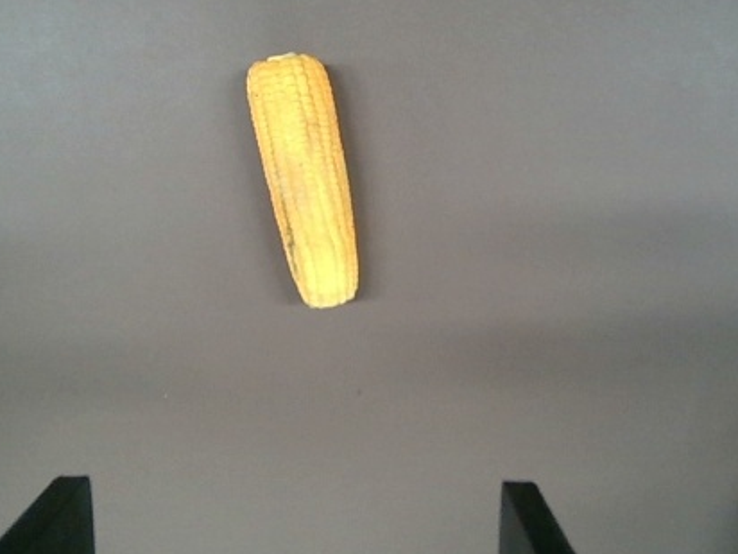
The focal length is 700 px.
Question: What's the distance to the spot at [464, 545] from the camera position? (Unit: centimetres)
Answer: The camera is separated from the spot at [464, 545] by 51.2 centimetres.

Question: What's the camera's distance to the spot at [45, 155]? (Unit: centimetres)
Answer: The spot at [45, 155] lies at roughly 44.4 centimetres from the camera.

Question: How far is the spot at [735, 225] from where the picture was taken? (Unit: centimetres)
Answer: Along the camera's viewing axis, the spot at [735, 225] is 45.6 centimetres out.

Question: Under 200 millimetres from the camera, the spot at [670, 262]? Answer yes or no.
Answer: No.

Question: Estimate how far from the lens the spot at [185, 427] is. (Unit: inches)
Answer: In this image, the depth of the spot at [185, 427] is roughly 19.3 inches.

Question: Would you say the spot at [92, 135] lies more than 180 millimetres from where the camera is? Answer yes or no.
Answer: Yes.

